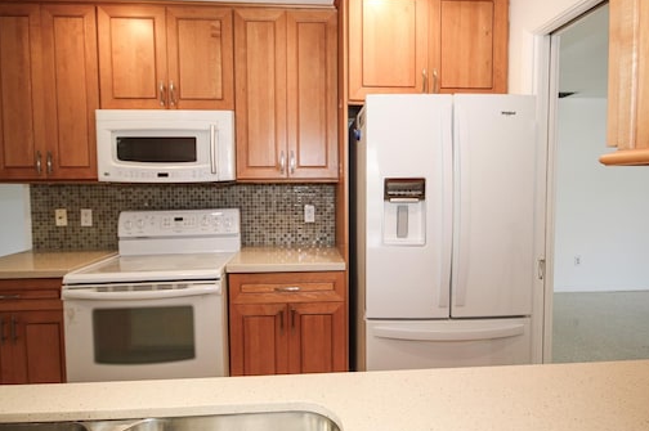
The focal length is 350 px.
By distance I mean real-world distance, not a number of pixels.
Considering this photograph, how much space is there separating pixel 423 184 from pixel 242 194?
1.33 meters

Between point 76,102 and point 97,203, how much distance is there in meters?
0.69

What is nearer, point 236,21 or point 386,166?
point 386,166

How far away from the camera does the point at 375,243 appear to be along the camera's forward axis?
1654 mm

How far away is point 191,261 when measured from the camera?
6.75 ft

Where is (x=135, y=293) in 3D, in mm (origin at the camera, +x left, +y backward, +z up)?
(930, -1736, -384)

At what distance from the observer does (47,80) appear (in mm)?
2022

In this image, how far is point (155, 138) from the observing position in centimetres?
202

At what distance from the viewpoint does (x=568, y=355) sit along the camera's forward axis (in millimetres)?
2652

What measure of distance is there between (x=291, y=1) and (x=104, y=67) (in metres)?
1.18

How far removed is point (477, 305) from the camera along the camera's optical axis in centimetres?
168

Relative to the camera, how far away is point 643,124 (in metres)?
0.46

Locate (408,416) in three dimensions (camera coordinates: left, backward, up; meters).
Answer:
(-0.16, -0.66, -0.37)

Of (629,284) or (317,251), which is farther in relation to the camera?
(629,284)

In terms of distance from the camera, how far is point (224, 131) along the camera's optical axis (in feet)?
6.72

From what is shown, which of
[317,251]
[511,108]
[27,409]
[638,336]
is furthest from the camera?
[638,336]

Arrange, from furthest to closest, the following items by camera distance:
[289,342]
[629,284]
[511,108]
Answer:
[629,284] > [289,342] > [511,108]

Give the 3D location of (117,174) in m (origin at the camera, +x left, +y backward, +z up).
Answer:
(1.20, -2.01, 0.24)

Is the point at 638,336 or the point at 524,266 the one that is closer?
the point at 524,266

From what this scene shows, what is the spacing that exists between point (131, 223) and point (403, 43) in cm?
202

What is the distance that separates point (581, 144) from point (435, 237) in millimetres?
3695

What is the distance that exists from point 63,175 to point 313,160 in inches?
59.6

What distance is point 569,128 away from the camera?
4100 millimetres
